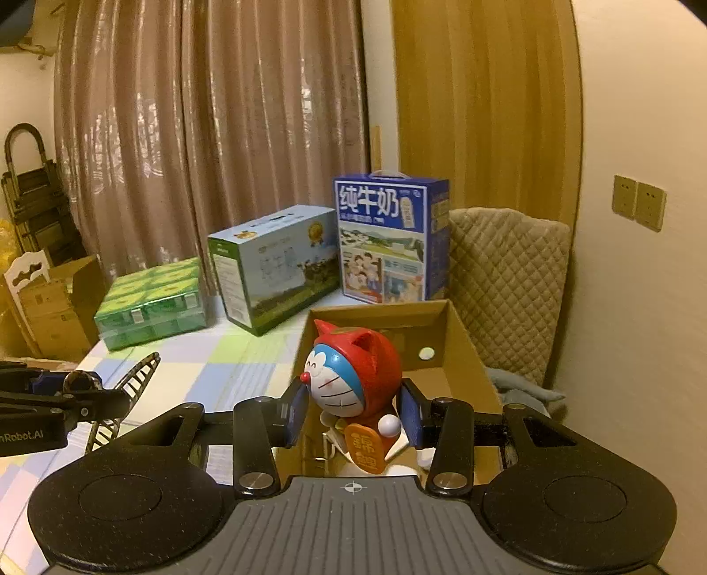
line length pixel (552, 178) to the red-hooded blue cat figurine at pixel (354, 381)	83.7 cm
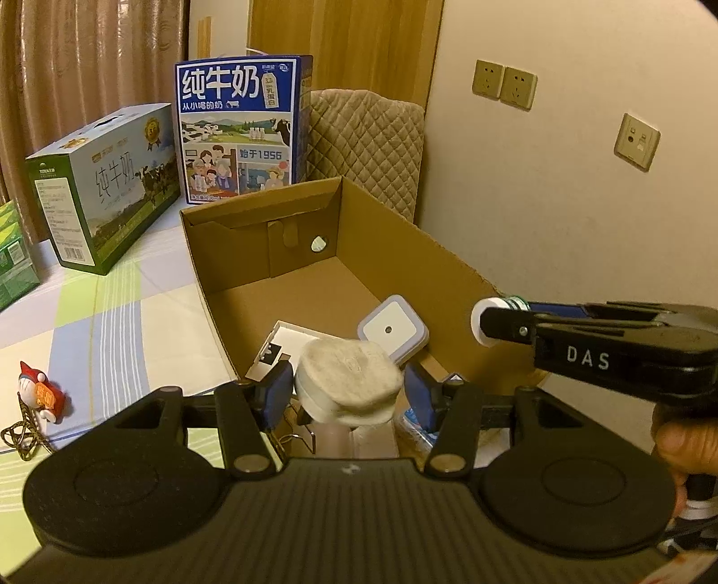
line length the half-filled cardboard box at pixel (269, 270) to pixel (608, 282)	66.7 cm
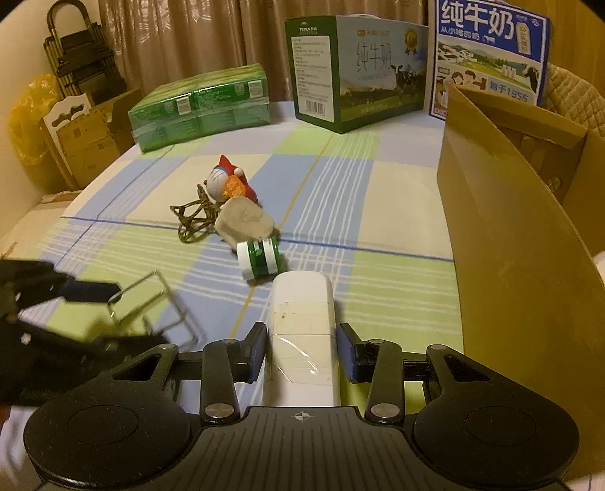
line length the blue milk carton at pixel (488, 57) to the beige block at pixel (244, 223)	49.6 cm
